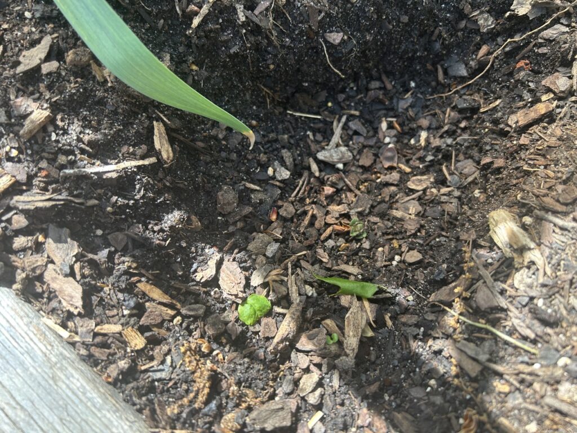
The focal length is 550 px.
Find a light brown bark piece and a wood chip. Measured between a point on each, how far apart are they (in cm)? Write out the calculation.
Light brown bark piece: pixel (163, 143), depth: about 30.4 cm
Wood chip: pixel (515, 240), depth: about 28.5 cm
Gap in the image plane: about 19.3 cm
Depth gap = 30.4 - 28.5 = 1.9 cm
Distance = sqrt(gap in the image plane^2 + depth gap^2) = sqrt(19.3^2 + 1.9^2) = 19.4 cm
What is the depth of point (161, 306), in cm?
29.3
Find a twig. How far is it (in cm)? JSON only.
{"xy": [493, 331], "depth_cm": 27.3}
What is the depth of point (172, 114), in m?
0.311
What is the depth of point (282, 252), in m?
0.320
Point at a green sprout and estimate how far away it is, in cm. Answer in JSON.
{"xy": [351, 286], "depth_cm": 30.6}
